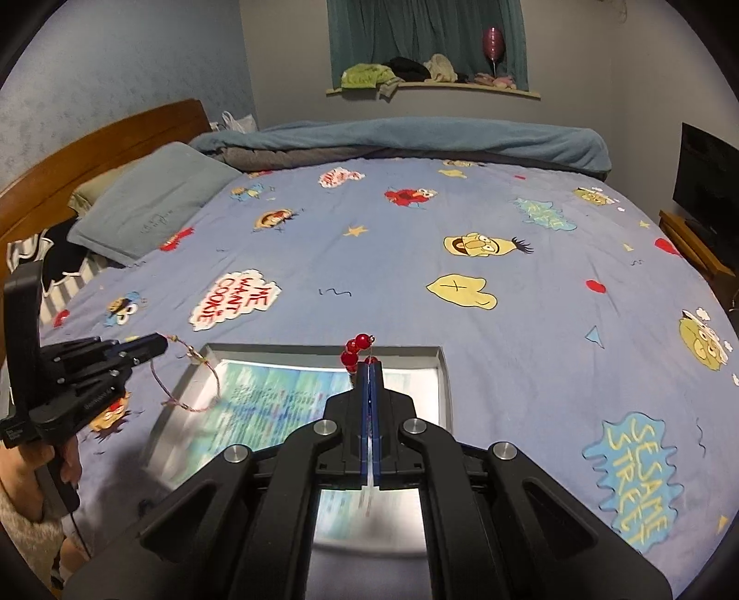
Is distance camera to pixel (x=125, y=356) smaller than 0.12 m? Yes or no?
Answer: no
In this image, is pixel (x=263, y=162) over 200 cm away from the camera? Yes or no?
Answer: no
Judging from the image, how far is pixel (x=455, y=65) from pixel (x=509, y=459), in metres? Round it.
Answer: 2.72 m
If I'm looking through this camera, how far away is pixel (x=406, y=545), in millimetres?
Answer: 157 mm
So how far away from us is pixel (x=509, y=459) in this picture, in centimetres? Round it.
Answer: 6 cm
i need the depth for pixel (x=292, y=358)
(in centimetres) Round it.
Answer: 31 cm
